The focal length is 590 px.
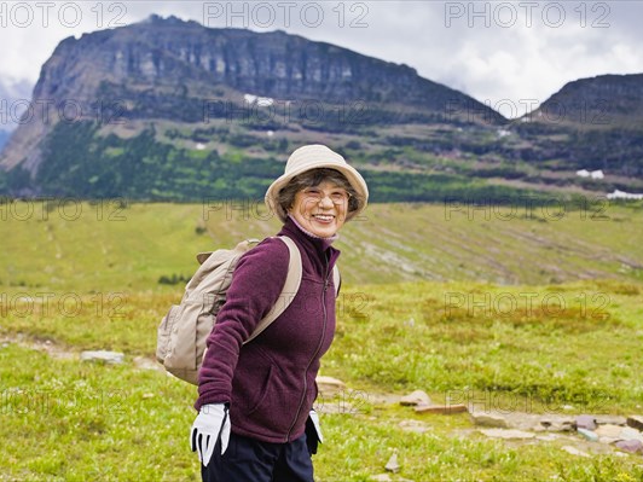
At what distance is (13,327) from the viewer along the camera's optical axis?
20968 mm

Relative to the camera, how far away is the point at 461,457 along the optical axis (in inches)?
413

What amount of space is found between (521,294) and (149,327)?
19.7 meters

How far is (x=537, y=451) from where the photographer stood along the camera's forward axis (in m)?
11.1

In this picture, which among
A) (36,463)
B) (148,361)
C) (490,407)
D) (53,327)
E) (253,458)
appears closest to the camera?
(253,458)

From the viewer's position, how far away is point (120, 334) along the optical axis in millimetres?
20156

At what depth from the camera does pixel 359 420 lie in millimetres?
12835

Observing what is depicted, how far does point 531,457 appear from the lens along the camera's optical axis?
10765 millimetres

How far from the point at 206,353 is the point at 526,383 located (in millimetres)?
12508

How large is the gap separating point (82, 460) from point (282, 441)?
574cm

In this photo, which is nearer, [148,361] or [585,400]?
[585,400]

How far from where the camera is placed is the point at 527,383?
50.3 feet

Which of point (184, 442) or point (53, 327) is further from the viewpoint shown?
point (53, 327)

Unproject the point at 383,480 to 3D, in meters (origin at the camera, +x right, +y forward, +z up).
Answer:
(1.00, 9.48, -3.85)

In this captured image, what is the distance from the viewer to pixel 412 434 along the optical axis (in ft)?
38.4

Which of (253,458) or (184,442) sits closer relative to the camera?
(253,458)

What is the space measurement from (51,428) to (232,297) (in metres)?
7.66

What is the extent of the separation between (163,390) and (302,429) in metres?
8.82

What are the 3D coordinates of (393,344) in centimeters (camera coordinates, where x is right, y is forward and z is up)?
(230, 1884, -333)

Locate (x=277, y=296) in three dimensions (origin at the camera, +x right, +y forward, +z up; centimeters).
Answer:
(-39, 520, -49)

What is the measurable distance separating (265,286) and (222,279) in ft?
1.42

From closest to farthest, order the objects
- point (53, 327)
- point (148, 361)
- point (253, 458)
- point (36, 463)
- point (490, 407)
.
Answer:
1. point (253, 458)
2. point (36, 463)
3. point (490, 407)
4. point (148, 361)
5. point (53, 327)

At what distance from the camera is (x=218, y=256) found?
552 cm
